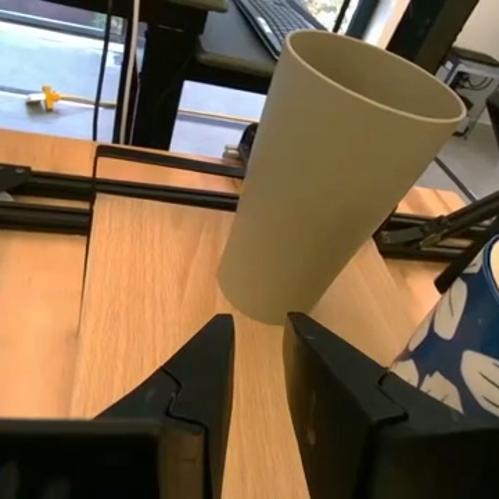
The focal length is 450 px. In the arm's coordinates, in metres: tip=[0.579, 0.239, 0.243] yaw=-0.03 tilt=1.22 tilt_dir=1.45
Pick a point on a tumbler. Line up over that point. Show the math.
Tumbler: at (340, 167)
Where the gripper would land: (188, 487)
Error right in the picture ≈ 0.035 m
Error up in the picture ≈ 0.081 m
Picture right, in the arm's axes = (cos(yaw), sin(yaw)) = (cos(-0.03), sin(-0.03)) = (1.000, -0.030)
Picture up, in the arm's axes = (-sin(yaw), cos(yaw)) = (0.030, 1.000)
Move = error right × picture right + error up × picture up = 0.035 × (1.000, -0.030) + 0.081 × (0.030, 1.000) = (0.037, 0.080) m
Target = tip + move = (0.579, 0.239) + (0.037, 0.080) = (0.616, 0.319) m
Distance to move = √(0.037² + 0.080²) = 0.088 m
Already lined up (within 0.02 m)? 0.088 ≥ 0.02, so no
